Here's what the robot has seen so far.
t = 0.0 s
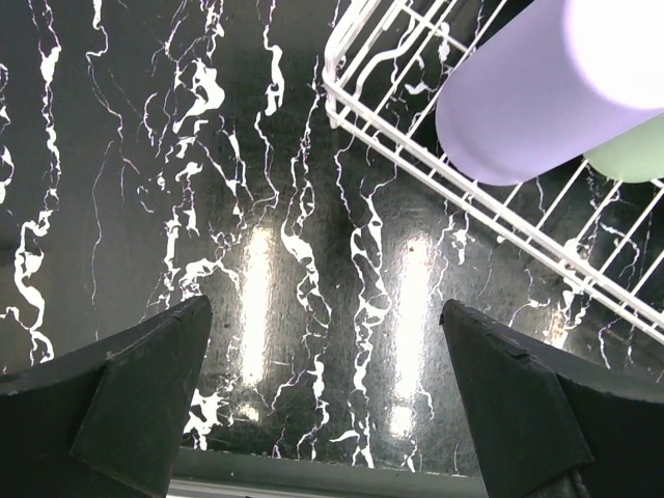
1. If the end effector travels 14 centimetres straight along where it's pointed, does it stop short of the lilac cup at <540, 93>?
No
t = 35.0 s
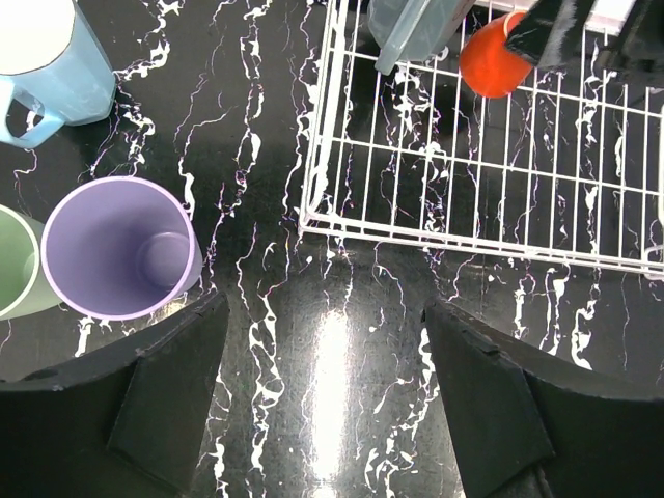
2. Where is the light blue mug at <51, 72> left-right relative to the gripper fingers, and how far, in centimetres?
Left by 18.7 centimetres
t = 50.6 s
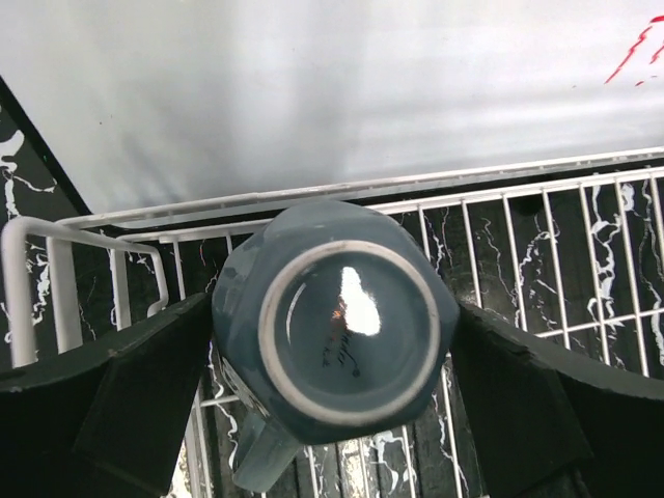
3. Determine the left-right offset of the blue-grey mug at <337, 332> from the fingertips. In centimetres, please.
Right by 0.3 centimetres
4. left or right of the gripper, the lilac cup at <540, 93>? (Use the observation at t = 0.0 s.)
Right
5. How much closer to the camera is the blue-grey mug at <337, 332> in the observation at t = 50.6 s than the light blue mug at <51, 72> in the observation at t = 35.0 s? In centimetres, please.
17.0 centimetres
